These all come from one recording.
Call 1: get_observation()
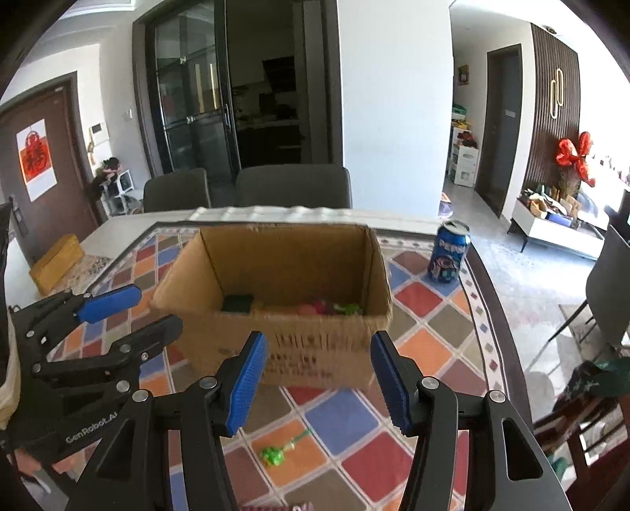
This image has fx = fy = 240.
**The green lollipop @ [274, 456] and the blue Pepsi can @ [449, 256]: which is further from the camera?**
The blue Pepsi can

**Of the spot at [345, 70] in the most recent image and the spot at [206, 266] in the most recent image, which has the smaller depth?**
The spot at [206, 266] in the most recent image

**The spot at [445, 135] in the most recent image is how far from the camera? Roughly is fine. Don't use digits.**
One hundred four centimetres

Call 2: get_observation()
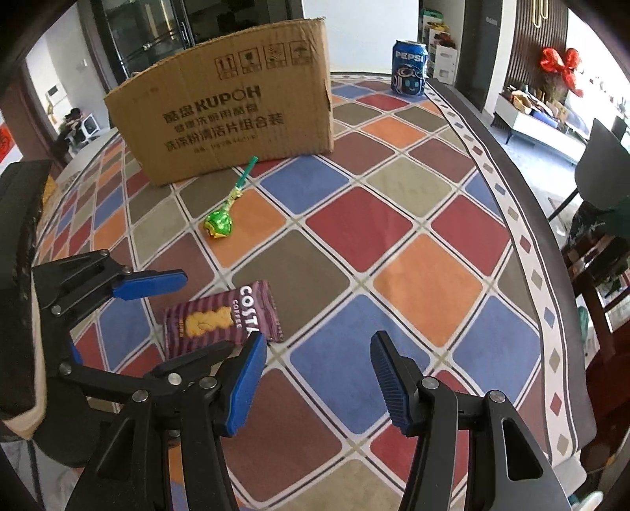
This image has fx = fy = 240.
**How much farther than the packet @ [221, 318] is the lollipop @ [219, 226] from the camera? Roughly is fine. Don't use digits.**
Three centimetres

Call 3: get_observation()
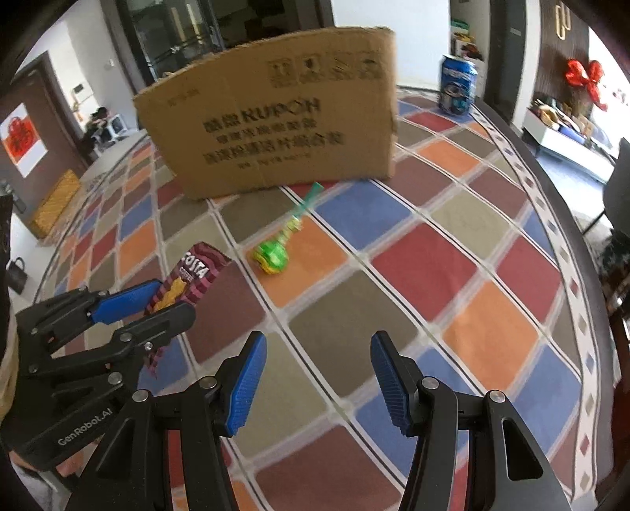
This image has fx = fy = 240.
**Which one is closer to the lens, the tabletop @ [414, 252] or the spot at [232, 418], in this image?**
The spot at [232, 418]

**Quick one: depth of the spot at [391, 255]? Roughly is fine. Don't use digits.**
Eighteen centimetres

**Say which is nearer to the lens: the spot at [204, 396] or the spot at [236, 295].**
The spot at [204, 396]

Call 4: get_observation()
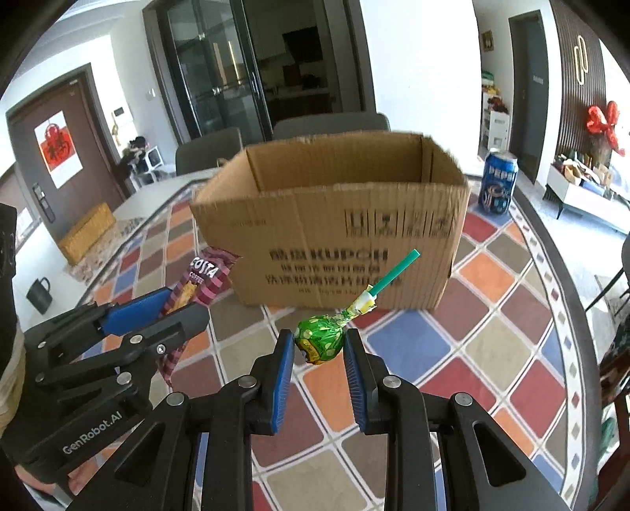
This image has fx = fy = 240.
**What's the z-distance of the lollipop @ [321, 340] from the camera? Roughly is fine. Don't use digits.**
Eleven centimetres

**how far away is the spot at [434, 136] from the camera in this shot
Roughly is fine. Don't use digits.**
One hundred nine centimetres

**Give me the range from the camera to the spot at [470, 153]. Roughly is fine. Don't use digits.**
One hundred eight centimetres

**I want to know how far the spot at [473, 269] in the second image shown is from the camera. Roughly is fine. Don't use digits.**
Sixteen centimetres

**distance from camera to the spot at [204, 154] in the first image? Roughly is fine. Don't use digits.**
One hundred fifty-two centimetres

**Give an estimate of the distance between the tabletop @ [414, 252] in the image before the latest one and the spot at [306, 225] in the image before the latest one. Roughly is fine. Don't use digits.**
Nine centimetres

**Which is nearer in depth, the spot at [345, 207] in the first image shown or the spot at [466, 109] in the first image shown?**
The spot at [345, 207] in the first image shown

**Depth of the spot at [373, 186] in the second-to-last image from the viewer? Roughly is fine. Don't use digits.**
Twenty-two centimetres

